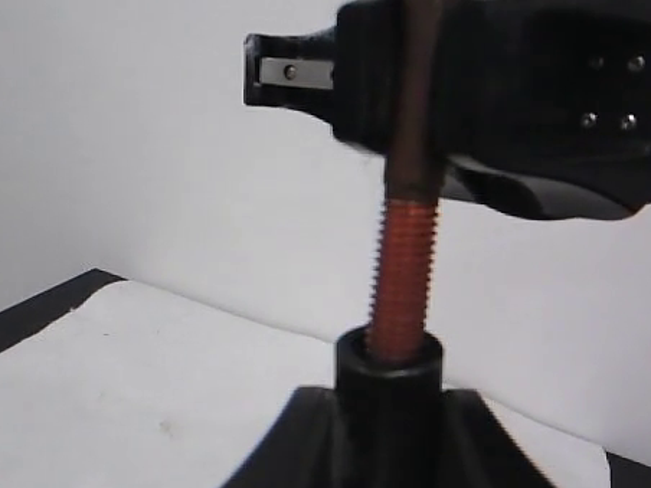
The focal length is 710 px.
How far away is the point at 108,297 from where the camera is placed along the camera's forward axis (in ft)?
2.549

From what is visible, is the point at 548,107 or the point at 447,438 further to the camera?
the point at 548,107

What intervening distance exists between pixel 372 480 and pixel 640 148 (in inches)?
3.34

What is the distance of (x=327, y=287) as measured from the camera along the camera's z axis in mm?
711

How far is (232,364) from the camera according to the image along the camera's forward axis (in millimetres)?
716

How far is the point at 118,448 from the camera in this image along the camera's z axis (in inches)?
23.29

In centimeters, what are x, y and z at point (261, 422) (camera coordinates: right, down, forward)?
(-5.9, 16.5, 66.1)

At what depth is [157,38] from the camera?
0.675 m

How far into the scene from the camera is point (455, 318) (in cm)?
64.7

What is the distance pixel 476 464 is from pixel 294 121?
586 millimetres

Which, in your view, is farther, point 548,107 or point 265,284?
point 265,284

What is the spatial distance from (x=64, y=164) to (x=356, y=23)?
0.716 meters

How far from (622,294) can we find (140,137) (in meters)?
0.479

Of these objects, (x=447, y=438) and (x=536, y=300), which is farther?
(x=536, y=300)

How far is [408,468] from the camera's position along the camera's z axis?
0.368 ft

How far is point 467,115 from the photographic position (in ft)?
0.347

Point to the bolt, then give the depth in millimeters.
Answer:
(405, 267), 110 millimeters

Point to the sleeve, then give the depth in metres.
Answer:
(386, 454), 0.111 metres

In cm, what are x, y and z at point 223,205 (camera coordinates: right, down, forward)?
(-10.1, -3.9, 71.9)
